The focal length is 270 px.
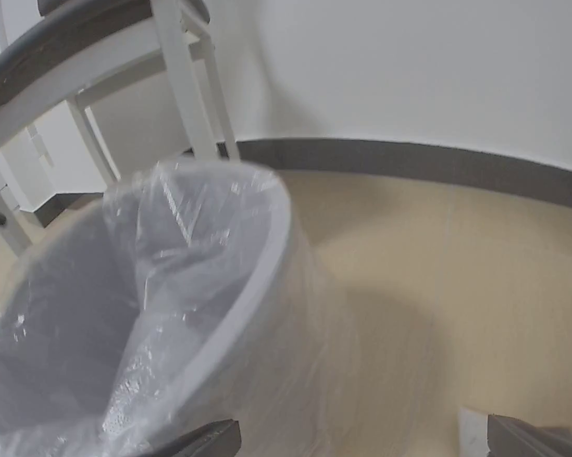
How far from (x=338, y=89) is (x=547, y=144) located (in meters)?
0.48

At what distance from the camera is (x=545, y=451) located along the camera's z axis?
0.103ft

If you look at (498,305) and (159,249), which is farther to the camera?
(498,305)

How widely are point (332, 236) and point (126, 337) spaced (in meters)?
0.38

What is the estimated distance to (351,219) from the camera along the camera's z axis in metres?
0.54

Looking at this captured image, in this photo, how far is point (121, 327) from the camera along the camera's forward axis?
21.6 centimetres

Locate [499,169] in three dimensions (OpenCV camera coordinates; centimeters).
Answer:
(46.2, -15.8, 48.4)

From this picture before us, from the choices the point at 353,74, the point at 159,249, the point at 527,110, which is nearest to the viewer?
the point at 159,249

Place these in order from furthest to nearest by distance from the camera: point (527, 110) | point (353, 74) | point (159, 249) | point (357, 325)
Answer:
point (353, 74), point (527, 110), point (357, 325), point (159, 249)

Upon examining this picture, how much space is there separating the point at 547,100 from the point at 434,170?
299 millimetres

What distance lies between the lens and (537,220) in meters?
0.40

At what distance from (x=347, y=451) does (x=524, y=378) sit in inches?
8.98

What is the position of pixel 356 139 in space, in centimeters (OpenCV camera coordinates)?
(16.3, -22.3, 65.0)

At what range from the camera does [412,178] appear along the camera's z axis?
621mm

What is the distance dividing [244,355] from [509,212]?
60.4 cm

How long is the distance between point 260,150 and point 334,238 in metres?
0.44

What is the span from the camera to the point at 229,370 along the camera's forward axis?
76 mm

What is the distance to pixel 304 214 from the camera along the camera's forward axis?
59.3cm

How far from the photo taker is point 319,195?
650mm

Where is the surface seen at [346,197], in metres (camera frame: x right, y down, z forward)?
(0.135, -0.074, 0.616)

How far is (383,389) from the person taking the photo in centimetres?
25.2

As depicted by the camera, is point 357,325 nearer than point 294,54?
Yes

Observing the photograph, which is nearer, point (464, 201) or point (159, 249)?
point (159, 249)
